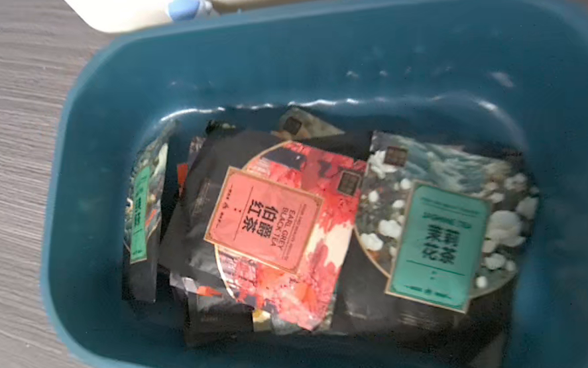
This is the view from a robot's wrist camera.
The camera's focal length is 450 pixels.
The point at (x=490, y=165) has a depth from the camera of 22.8 cm.
From the lens, the point at (x=549, y=352) is about 19.6 cm away.
The camera sees the storage box at pixel (x=568, y=130) at a depth of 21.8 cm.
Straight-line distance, the point at (x=205, y=341) to the point at (x=335, y=109): 13.9 cm.
In this image, the depth of the point at (x=59, y=290) is roughly 21.3 cm.
